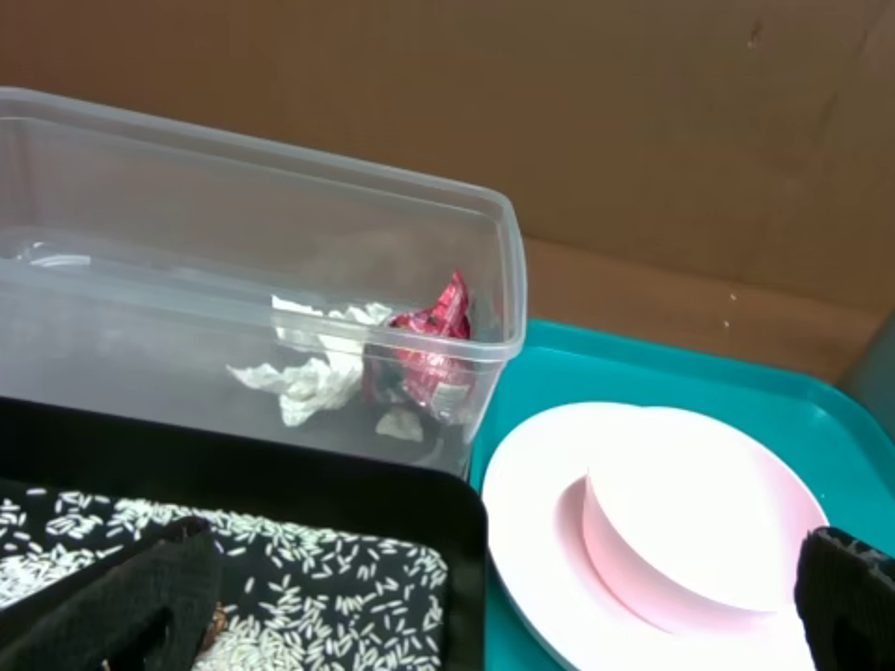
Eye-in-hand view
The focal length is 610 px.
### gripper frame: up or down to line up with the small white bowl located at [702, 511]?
down

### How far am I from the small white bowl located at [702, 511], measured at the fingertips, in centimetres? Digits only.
21.8

